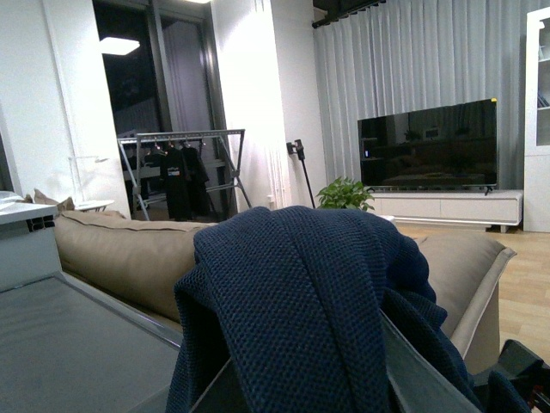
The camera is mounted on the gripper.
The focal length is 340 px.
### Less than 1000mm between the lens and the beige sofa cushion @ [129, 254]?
yes

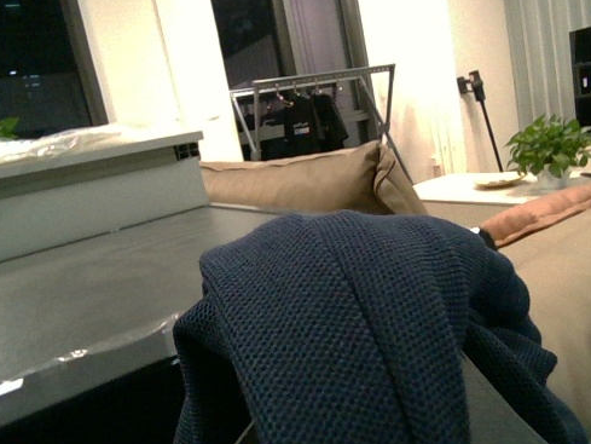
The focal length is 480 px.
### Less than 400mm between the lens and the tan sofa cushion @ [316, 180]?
no

